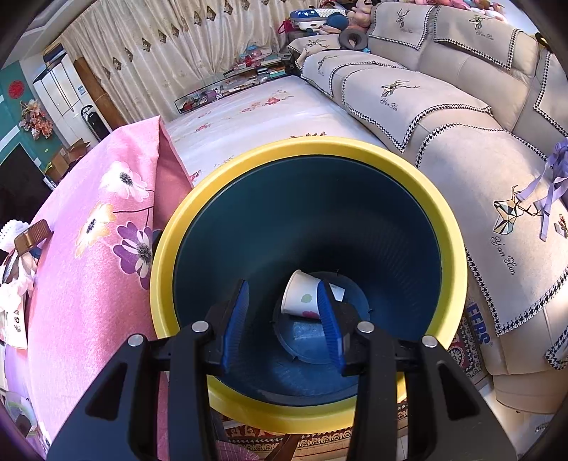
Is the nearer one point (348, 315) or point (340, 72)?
point (348, 315)

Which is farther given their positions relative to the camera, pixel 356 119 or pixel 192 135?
pixel 192 135

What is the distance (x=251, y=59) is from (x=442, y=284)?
258.2 centimetres

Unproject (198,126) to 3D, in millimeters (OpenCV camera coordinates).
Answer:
(-664, -847, 1509)

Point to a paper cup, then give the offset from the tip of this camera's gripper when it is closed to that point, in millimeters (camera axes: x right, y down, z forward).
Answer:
(302, 294), offset (24, 41, 133)

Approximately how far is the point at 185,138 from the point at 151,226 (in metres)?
1.535

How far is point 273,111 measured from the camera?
4.292 ft

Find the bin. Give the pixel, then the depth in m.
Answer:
(227, 177), 0.201 m

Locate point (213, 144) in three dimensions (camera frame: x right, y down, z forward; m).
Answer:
(-0.428, -0.544, 1.233)

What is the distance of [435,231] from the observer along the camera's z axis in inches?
5.02

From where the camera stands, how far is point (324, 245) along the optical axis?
0.883 ft

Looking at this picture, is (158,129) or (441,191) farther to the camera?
(441,191)

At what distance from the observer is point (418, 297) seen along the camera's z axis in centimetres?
14.1

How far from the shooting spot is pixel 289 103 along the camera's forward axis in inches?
52.49

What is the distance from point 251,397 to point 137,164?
0.994ft

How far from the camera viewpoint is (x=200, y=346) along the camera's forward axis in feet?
0.220

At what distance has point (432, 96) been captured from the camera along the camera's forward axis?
21.58 inches

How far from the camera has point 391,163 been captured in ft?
0.519

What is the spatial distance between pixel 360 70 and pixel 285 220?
1.085 metres
